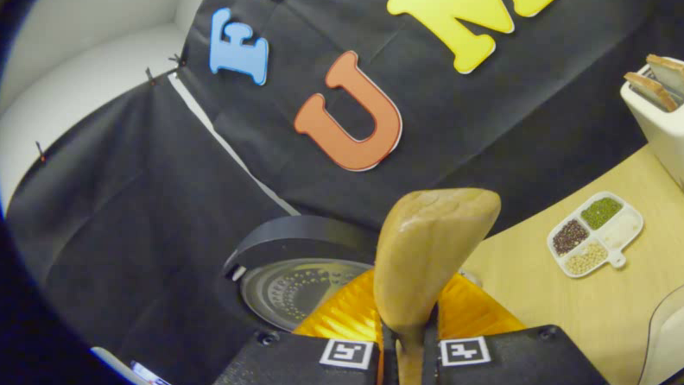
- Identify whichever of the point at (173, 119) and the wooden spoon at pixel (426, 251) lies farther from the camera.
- the point at (173, 119)
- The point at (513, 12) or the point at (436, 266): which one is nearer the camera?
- the point at (436, 266)
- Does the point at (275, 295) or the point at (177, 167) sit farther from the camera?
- the point at (177, 167)
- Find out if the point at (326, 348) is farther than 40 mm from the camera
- yep
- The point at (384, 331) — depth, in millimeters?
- around 92 mm
